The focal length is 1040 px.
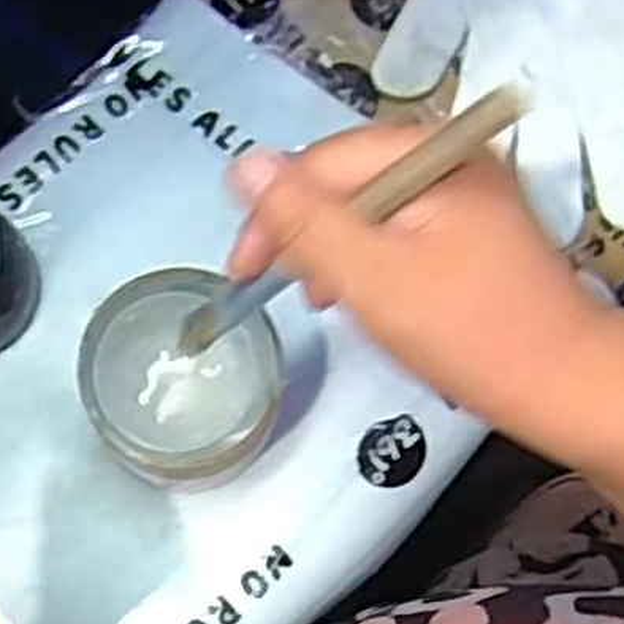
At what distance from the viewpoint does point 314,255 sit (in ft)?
1.028

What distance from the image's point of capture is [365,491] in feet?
1.496

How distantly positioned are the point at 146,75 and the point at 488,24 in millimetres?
165

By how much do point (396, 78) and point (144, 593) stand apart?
0.877 feet

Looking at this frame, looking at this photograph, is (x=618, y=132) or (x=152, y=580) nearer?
(x=152, y=580)

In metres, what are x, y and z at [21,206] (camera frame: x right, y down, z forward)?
(-0.134, -0.048, 0.481)

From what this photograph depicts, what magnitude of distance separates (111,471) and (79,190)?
5.19 inches

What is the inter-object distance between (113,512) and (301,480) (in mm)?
84

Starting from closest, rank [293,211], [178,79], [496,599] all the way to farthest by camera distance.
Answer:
[293,211]
[496,599]
[178,79]

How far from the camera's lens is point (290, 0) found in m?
0.532

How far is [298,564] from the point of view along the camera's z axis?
1.448 ft

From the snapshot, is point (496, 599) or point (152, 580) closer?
point (496, 599)

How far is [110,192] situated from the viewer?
19.28 inches

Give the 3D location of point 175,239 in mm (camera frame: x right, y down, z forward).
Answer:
(-64, -32, 487)

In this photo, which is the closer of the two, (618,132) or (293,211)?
(293,211)

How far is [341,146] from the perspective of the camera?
333 mm

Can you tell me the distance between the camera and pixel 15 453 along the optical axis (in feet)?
1.467

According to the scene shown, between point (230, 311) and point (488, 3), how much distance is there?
24.9cm

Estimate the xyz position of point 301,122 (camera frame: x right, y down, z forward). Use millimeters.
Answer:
(-6, -87, 513)

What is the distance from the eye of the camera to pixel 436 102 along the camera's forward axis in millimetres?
522

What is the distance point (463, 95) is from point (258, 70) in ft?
0.320

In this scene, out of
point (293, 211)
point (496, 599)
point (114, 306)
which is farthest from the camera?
point (114, 306)

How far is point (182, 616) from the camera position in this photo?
42.9 cm
